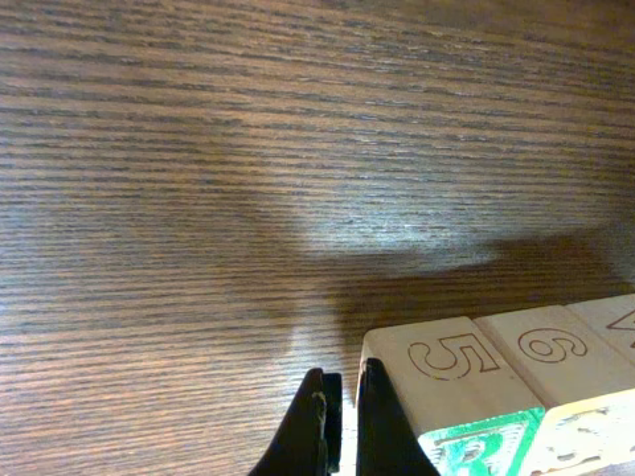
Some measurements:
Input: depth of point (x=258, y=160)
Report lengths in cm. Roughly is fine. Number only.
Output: 8
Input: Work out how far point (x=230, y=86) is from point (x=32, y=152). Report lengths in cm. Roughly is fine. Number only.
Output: 3
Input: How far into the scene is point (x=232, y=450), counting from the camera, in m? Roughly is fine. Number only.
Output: 0.11
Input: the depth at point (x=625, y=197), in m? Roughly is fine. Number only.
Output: 0.11
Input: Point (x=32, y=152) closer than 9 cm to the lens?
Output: yes
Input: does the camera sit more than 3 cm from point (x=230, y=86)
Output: yes
